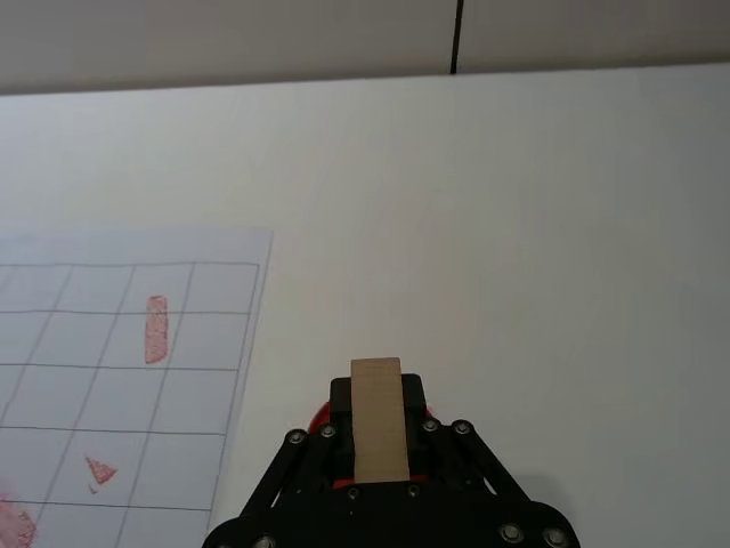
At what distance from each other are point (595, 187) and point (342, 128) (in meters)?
0.176

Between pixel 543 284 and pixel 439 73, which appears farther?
pixel 439 73

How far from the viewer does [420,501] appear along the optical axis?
0.374ft

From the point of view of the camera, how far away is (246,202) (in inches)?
11.73

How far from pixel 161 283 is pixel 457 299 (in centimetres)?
17.8

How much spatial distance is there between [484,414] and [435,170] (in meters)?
0.161

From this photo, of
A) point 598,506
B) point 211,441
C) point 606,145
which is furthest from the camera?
point 606,145

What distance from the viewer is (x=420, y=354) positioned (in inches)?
9.61

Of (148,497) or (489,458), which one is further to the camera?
(148,497)

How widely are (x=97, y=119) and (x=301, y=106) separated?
0.159 m

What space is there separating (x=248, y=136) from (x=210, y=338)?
154 millimetres

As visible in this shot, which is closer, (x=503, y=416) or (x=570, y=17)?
(x=503, y=416)

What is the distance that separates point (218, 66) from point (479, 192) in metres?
0.226

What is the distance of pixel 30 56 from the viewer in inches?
13.58

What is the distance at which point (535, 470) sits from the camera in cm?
21.1

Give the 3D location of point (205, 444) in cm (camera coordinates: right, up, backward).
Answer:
(-7.9, -8.6, -22.4)

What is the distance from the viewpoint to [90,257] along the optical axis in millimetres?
284

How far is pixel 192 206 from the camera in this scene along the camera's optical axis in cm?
29.9

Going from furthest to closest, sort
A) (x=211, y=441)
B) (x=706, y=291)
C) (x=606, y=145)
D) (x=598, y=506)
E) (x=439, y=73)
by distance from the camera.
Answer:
(x=439, y=73) > (x=606, y=145) > (x=706, y=291) > (x=211, y=441) > (x=598, y=506)

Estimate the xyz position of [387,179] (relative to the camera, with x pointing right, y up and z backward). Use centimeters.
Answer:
(1.6, 6.3, -30.1)

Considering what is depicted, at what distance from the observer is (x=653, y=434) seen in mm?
217

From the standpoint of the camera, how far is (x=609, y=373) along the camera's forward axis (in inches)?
9.20

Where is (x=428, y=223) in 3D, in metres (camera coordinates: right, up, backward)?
(0.041, 0.032, -0.284)
